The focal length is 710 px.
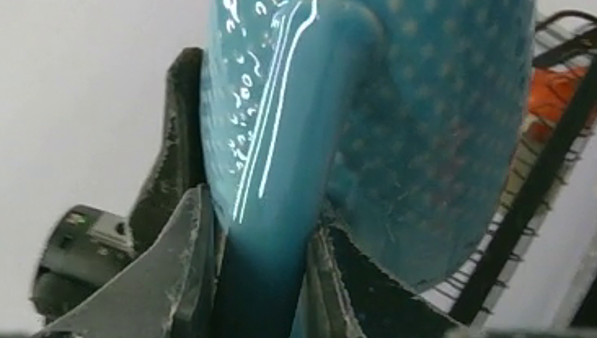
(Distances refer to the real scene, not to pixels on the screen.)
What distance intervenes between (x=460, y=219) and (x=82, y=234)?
0.216 metres

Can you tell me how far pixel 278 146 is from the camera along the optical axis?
11.8 cm

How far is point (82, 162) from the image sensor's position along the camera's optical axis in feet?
2.785

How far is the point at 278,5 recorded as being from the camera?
0.391 ft

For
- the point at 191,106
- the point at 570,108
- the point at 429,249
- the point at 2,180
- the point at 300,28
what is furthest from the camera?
the point at 2,180

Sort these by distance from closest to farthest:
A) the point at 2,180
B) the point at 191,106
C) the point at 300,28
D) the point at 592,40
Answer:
the point at 300,28, the point at 191,106, the point at 592,40, the point at 2,180

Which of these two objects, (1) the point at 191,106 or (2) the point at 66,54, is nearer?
(1) the point at 191,106

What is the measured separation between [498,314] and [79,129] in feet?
1.891

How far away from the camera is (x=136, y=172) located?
2.818ft

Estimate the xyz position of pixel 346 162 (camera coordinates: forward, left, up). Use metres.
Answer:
(0.141, -0.009, 0.001)

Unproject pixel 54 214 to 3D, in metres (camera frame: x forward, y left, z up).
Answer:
(0.833, 0.291, -0.054)

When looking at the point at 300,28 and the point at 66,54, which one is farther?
the point at 66,54

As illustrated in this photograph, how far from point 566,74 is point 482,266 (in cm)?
18.6

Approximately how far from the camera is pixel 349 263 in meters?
0.102

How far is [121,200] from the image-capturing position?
850 mm

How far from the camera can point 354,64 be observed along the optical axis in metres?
0.120

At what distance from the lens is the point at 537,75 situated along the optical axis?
22.01 inches

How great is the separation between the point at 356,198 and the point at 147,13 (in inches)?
31.21

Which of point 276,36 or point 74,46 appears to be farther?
point 74,46

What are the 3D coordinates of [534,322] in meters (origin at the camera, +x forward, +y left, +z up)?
(0.924, -0.300, -0.195)

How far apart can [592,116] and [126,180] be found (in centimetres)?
55.7

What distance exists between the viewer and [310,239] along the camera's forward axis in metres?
0.115

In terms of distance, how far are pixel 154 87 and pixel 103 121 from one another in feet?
0.248
